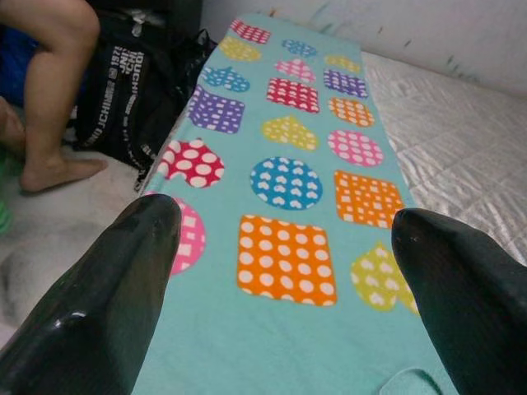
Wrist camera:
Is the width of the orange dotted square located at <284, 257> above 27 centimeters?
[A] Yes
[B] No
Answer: B
